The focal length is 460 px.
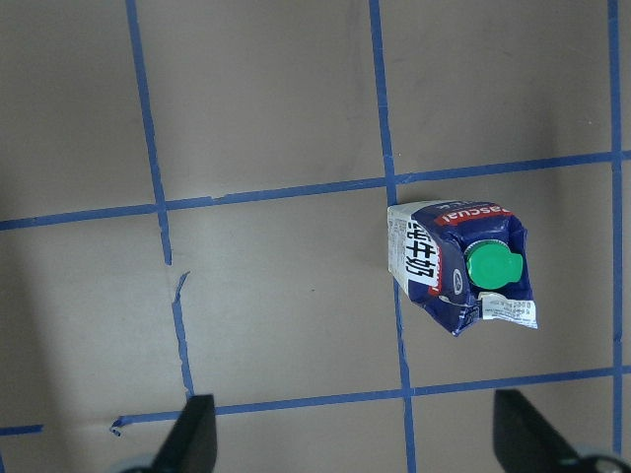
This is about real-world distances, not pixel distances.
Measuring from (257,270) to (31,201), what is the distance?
0.25m

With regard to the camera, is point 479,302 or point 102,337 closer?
point 479,302

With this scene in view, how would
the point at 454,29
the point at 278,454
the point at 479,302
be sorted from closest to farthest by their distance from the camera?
the point at 479,302
the point at 454,29
the point at 278,454

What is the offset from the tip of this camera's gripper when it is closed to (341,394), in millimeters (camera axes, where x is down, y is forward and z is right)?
(122, 359, 15)

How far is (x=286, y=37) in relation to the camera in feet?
1.50

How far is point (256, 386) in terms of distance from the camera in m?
0.52

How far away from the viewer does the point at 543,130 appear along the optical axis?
47.1 centimetres

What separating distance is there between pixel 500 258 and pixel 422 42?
0.26 meters

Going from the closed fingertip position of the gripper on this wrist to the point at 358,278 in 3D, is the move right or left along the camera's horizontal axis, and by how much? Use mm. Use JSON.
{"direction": "right", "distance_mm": 33}

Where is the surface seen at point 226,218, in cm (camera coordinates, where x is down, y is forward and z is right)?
(-1.9, 48.8, -9.7)

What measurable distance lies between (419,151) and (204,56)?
23.9 centimetres

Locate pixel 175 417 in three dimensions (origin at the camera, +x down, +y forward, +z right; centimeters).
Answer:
(20.7, 52.5, -16.2)

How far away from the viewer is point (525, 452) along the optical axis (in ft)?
0.40

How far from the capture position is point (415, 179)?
480 millimetres

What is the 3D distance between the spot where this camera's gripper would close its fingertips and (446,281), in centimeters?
19.2

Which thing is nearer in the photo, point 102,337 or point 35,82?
point 35,82

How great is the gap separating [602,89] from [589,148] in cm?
6.0

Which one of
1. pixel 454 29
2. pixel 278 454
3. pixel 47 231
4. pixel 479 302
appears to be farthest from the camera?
pixel 278 454

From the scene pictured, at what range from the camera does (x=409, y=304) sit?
1.647 ft

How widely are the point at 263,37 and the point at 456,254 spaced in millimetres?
299

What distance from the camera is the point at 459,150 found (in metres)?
0.47

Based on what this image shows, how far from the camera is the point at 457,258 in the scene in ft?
1.01

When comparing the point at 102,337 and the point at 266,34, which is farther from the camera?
the point at 102,337

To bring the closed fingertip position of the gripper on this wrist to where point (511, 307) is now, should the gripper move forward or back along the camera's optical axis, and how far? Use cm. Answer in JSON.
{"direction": "forward", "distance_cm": 13.7}

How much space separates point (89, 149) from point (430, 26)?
370mm

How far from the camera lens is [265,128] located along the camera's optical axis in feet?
1.55

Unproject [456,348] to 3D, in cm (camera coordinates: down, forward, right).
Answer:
(12.4, 51.0, 15.5)
